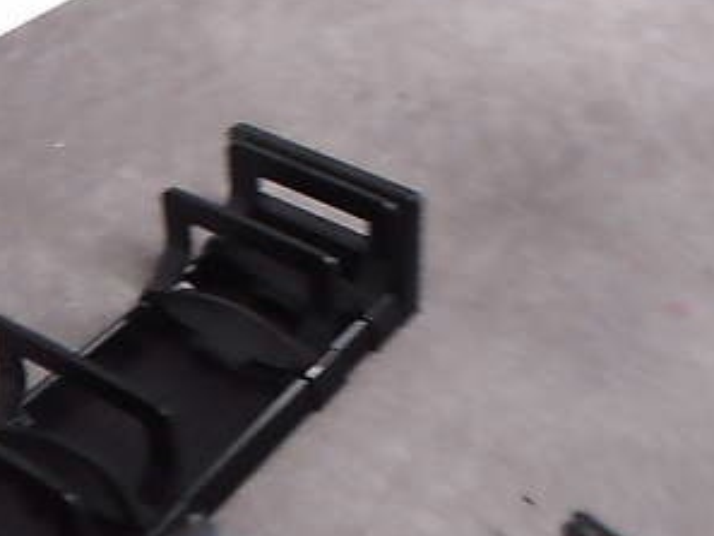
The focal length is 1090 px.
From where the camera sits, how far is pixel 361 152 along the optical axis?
0.70 meters

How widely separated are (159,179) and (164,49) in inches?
6.15

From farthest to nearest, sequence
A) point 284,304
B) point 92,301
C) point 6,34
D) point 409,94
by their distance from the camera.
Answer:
point 6,34, point 409,94, point 92,301, point 284,304

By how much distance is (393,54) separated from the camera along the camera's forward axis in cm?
79.8

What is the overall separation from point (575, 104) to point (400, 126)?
0.398 feet

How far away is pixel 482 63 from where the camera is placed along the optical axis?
2.576 feet

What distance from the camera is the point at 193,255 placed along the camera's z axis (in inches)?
23.57

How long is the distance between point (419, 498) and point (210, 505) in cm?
9.4

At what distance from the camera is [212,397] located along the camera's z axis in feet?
1.75

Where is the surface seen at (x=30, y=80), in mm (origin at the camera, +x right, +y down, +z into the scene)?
(-225, -129, 772)

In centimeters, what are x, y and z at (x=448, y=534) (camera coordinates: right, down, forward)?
(4.1, 11.9, 47.7)

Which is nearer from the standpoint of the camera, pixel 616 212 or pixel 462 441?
pixel 462 441

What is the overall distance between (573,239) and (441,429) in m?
0.17

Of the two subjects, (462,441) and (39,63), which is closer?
(462,441)

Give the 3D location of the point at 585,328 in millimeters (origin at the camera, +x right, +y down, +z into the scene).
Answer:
(121, 32, 575)

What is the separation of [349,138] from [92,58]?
208mm

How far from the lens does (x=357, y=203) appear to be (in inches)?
21.56

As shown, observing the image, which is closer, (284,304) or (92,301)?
(284,304)

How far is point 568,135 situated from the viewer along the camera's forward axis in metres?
0.71

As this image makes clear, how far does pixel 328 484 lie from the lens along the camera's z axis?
0.50 meters

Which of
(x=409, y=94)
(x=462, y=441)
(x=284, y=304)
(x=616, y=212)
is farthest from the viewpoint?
(x=409, y=94)

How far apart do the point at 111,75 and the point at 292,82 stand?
4.97 inches

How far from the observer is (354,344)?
21.55 inches
